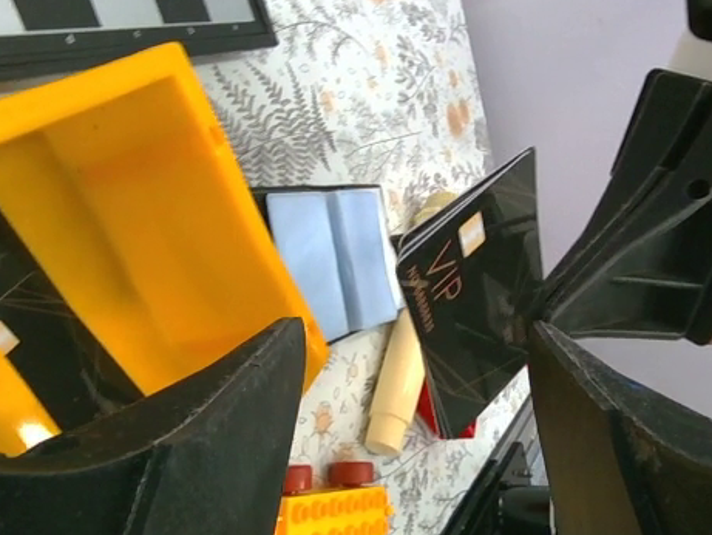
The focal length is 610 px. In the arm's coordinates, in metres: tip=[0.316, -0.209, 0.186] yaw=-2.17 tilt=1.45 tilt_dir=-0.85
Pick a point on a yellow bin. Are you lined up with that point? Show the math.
Yellow bin: at (105, 163)
Where the gripper would land if lowered straight down: (19, 390)
Gap right in the image ≈ -0.004 m
Gap up in the image ≈ 0.087 m
Image right, in the arm's axes = (cos(yaw), sin(yaw)) = (cos(-2.17), sin(-2.17)) = (-0.564, -0.826)
Image up, in the arm's axes = (-sin(yaw), cos(yaw)) = (0.826, -0.564)
Move = gap right × image right + gap up × image up = -0.004 × (-0.564, -0.826) + 0.087 × (0.826, -0.564) = (0.074, -0.046) m
Goal = tip + move = (0.316, -0.209) + (0.074, -0.046) = (0.390, -0.255) m
Distance to move = √(0.074² + (-0.046)²) = 0.087 m
Lined up (within 0.02 m)? 0.087 ≥ 0.02, so no
